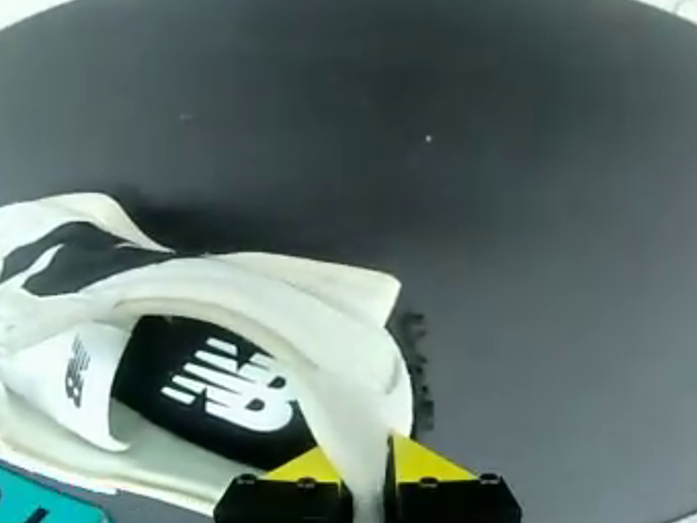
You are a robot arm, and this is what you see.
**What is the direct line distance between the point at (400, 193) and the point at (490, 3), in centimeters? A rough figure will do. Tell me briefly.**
Just about 12 cm.

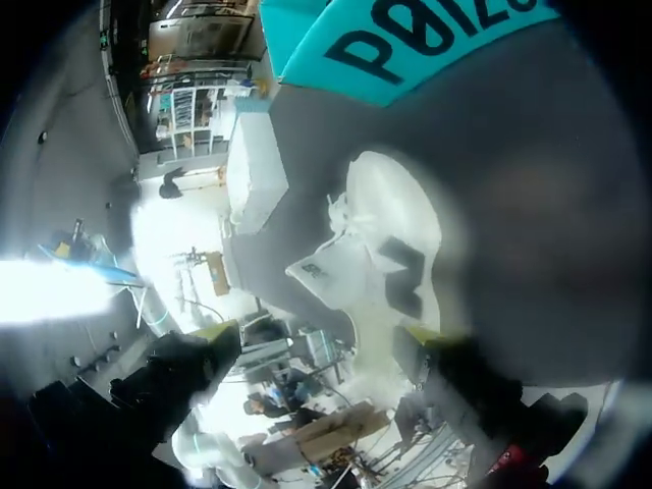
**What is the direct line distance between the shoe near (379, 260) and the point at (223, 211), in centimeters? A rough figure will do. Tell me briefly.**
Just about 488 cm.

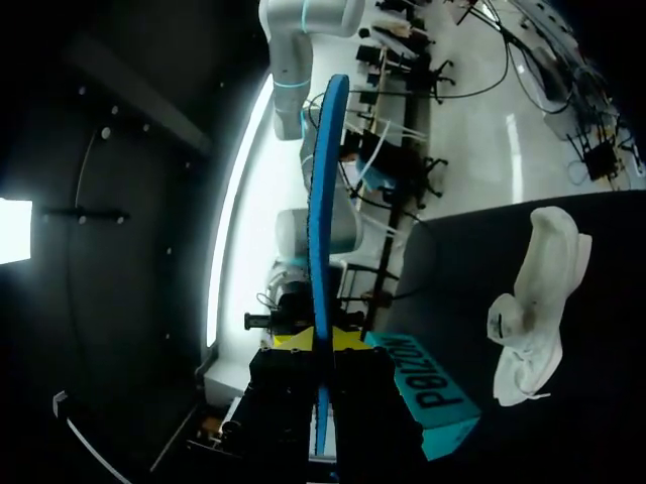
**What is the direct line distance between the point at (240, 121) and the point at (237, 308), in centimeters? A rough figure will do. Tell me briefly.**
Just about 298 cm.

